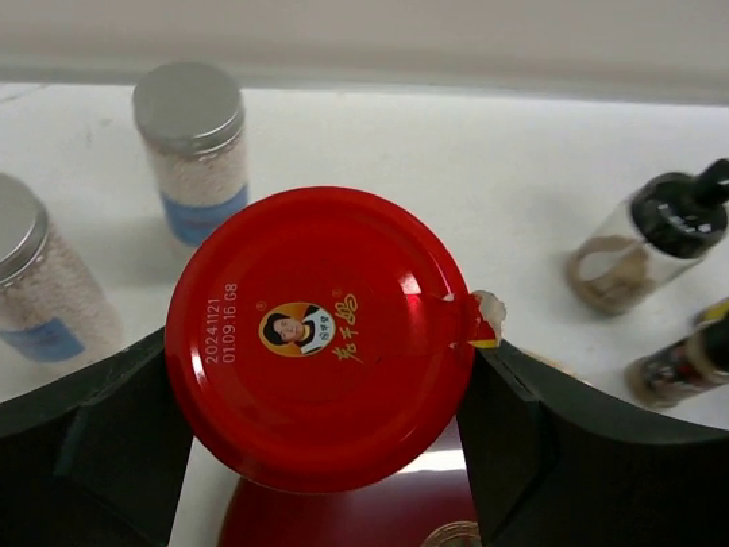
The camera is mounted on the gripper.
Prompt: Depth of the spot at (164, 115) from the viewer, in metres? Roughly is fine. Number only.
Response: 0.27

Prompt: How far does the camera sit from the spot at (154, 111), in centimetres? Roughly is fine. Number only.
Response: 27

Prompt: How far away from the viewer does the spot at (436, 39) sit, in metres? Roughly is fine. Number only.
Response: 0.51

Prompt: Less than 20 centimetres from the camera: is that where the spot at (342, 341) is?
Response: Yes

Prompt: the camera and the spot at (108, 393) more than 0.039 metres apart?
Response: Yes

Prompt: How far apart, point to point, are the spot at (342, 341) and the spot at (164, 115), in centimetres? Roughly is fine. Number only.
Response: 21

